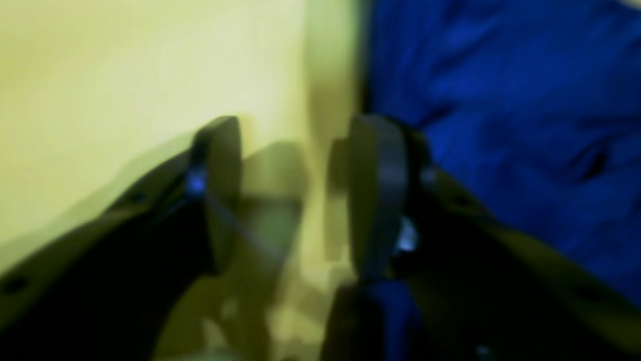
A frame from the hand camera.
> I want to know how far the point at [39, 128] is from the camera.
10.2 cm.
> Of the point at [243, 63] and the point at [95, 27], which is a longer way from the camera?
The point at [243, 63].
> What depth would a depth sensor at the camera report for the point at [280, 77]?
13.1 cm.
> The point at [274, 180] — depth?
13.6 cm.
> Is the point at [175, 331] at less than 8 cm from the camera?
No.
